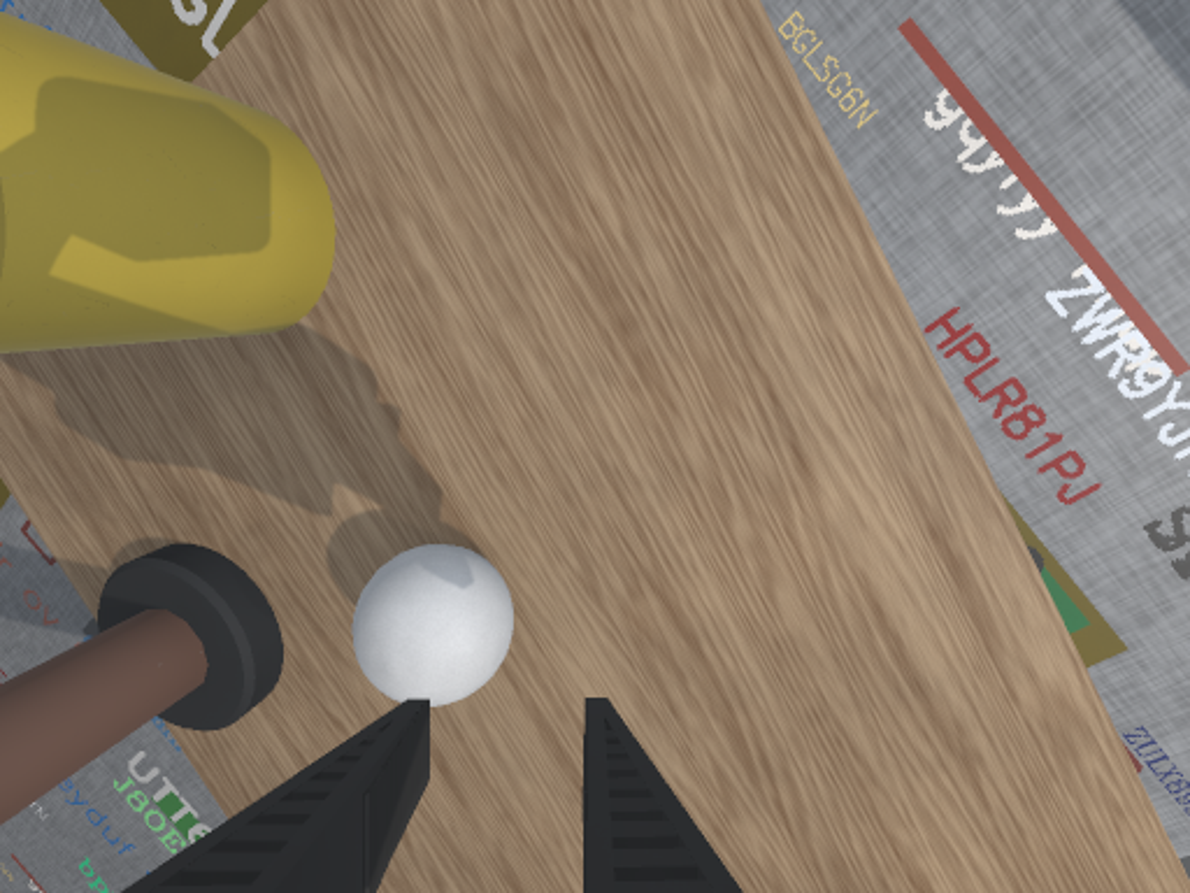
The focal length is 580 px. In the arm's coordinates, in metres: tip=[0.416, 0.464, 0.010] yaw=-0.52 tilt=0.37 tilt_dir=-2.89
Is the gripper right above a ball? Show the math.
Ball: pixel (433, 624)
Where the gripper would land: (614, 548)
Gap right in the picture ≈ -0.048 m
Gap up in the picture ≈ -0.009 m
Picture right, in the arm's axes = (cos(yaw), sin(yaw)) = (cos(-0.52), sin(-0.52)) = (0.868, -0.497)
Picture up, in the arm's axes = (-sin(yaw), cos(yaw)) = (0.497, 0.868)
Move = gap right * picture right + gap up * picture up = -0.048 * (0.868, -0.497) + (-0.009) * (0.497, 0.868) = (-0.046, 0.016) m
Goal = tip + move = (0.416, 0.464) + (-0.046, 0.016) = (0.370, 0.480) m
Length of the move = sqrt((-0.046)^2 + 0.016^2) = 0.049 m
Lined up (within 0.02 m)? 0.049 >= 0.02, so no
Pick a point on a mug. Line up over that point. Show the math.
Mug: pixel (145, 205)
Where the gripper would land: (614, 548)
Gap right in the picture ≈ -0.108 m
Gap up in the picture ≈ 0.116 m
Picture right, in the arm's axes = (cos(yaw), sin(yaw)) = (cos(-0.52), sin(-0.52)) = (0.868, -0.497)
Picture up, in the arm's axes = (-sin(yaw), cos(yaw)) = (0.497, 0.868)
Move = gap right * picture right + gap up * picture up = -0.108 * (0.868, -0.497) + 0.116 * (0.497, 0.868) = (-0.036, 0.154) m
Goal = tip + move = (0.416, 0.464) + (-0.036, 0.154) = (0.380, 0.618) m
Length of the move = sqrt((-0.036)^2 + 0.154^2) = 0.158 m
Lined up before moving (within 0.02 m)? 0.158 >= 0.02, so no
